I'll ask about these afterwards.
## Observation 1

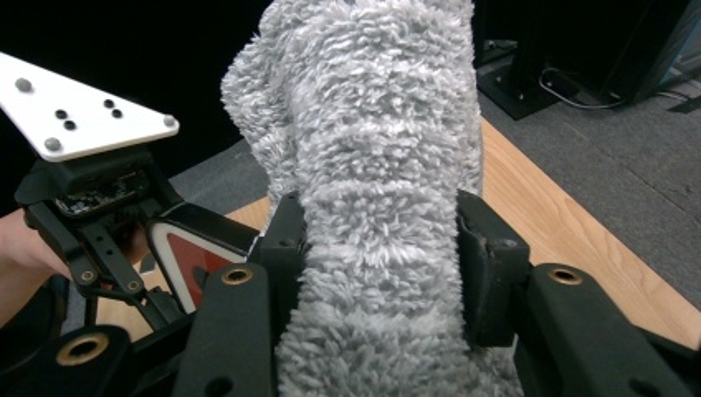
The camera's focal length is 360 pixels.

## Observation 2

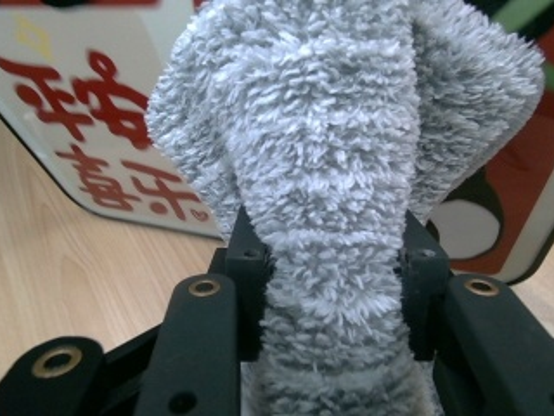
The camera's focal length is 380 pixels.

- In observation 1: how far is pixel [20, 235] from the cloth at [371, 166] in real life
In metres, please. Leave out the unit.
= 0.268
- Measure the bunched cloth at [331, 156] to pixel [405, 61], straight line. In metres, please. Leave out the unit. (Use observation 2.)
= 0.024
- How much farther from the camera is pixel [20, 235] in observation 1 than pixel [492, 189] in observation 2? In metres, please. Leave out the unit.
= 0.084
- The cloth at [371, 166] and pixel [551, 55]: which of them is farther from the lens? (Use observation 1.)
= pixel [551, 55]
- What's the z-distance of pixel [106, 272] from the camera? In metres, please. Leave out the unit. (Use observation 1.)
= 0.187
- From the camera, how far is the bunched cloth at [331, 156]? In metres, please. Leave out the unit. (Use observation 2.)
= 0.077
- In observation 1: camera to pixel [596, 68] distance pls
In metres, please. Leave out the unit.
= 1.215
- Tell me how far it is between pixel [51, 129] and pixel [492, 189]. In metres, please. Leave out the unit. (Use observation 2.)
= 0.236
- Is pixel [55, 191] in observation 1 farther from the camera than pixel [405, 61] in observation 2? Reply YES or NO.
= YES
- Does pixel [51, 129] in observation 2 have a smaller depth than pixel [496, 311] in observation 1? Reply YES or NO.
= NO
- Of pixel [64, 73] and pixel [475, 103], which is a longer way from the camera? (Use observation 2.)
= pixel [64, 73]
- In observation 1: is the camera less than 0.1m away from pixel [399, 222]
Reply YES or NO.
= YES
